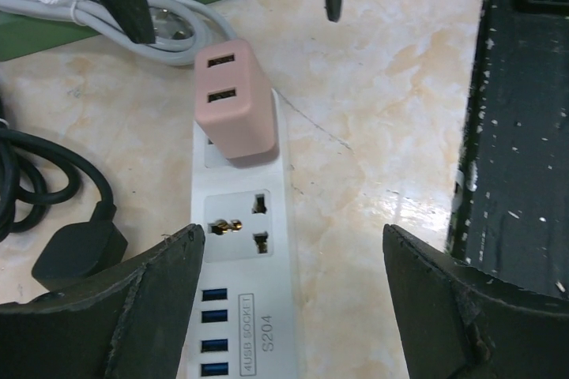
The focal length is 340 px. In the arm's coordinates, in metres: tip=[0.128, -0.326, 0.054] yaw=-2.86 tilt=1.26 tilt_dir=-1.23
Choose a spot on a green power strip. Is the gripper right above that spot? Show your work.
Green power strip: at (11, 35)
Where the gripper would land: (305, 253)
Error right in the image ≈ -0.214 m
Error up in the image ≈ 0.162 m
Image right, in the arm's axes = (cos(yaw), sin(yaw)) = (cos(-2.86), sin(-2.86)) = (-0.961, -0.278)
Image up, in the arm's axes = (-sin(yaw), cos(yaw)) = (0.278, -0.961)
Move = error right * image right + error up * image up = -0.214 * (-0.961, -0.278) + 0.162 * (0.278, -0.961) = (0.251, -0.096) m
Goal = tip + move = (0.128, -0.326) + (0.251, -0.096) = (0.379, -0.422) m
Length of the move = sqrt(0.251^2 + (-0.096)^2) = 0.269 m
Lined up (within 0.02 m)? 0.269 >= 0.02, so no
